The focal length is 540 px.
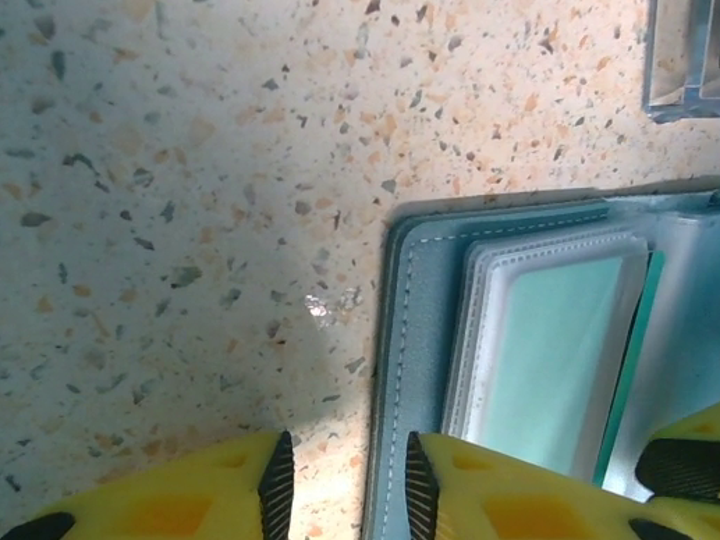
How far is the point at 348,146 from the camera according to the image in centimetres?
8.5

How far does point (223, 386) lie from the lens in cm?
8.7

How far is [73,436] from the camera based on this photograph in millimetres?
76

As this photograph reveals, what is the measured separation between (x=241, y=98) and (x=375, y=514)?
86 millimetres

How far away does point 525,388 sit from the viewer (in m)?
0.116

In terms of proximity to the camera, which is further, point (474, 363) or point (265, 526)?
point (474, 363)

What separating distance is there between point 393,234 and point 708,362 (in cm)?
12.6

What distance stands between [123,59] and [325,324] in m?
0.051

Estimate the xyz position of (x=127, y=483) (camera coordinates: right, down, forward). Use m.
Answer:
(-0.030, 0.028, 0.069)

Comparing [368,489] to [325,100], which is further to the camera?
[368,489]

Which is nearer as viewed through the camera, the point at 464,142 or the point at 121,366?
the point at 121,366

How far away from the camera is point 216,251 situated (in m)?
0.079

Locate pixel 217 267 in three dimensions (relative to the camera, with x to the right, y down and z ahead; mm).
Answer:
(-21, 0, 80)

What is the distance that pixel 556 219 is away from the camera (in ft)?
0.369

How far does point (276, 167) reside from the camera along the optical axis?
80mm

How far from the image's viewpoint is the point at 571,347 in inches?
4.78

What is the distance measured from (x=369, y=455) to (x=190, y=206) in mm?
65

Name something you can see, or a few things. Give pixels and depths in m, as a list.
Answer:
- grey slotted rack [717, 27]: 0.118 m
- teal credit card [552, 359]: 0.118 m
